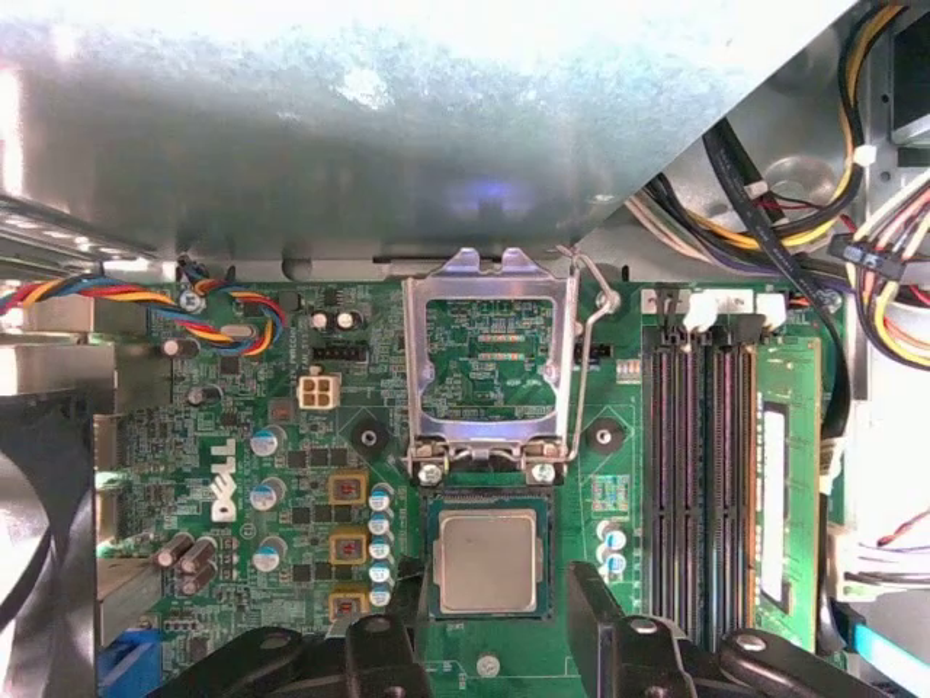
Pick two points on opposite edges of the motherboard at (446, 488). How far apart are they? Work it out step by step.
Actual size ≈ 20.9 cm
Opposite edges: (107, 486), (816, 491)
Apparent size = √((816 − 107)² + (491 − 486)²) = 709 px
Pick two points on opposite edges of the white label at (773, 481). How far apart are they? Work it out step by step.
Actual size ≈ 5.4 cm
Opposite edges: (772, 598), (774, 412)
Apparent size = √((774 − 772)² + (598 − 412)²) = 186 px
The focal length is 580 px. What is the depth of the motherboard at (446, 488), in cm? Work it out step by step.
Depth = focal length × actual size ÷ apparent size = 580 × 20.9 ÷ 709 = 17.1 cm
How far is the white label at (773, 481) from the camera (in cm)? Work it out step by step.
Depth = focal length × actual size ÷ apparent size = 580 × 5.4 ÷ 186 = 16.8 cm
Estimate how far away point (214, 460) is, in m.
0.18
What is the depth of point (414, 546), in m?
0.18
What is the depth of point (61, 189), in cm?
10.9
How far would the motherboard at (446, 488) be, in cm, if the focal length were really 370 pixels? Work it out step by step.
Depth = focal length × actual size ÷ apparent size = 370 × 20.9 ÷ 709 = 10.9 cm
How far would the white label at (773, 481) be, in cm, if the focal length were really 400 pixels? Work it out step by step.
Depth = focal length × actual size ÷ apparent size = 400 × 5.4 ÷ 186 = 11.6 cm
